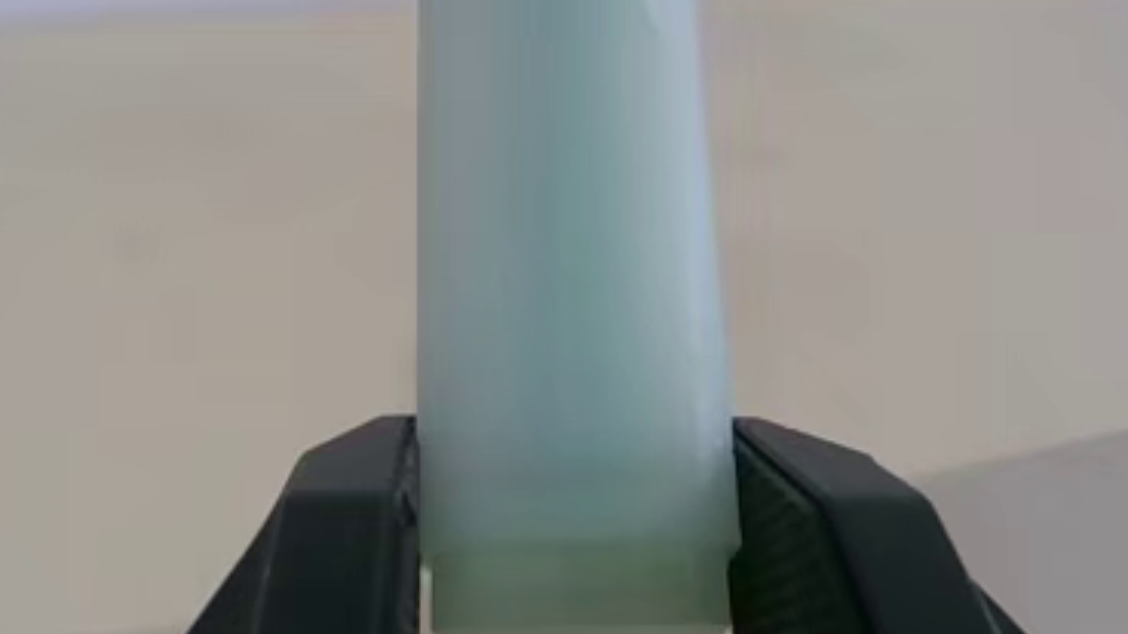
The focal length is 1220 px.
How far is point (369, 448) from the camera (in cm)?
9.0
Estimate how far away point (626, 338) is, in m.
0.091
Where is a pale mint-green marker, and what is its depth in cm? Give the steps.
Location: (568, 310)
Edges: (422, 146), (704, 134)
Size in pixels = √((704 − 422)² + (146 − 134)²) = 282 px
True size ≈ 2.3 cm
Distance from the camera = focal length × true size / size in pixels = 1220 × 2.3 / 282 = 10.0 cm
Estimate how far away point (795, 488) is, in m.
0.081
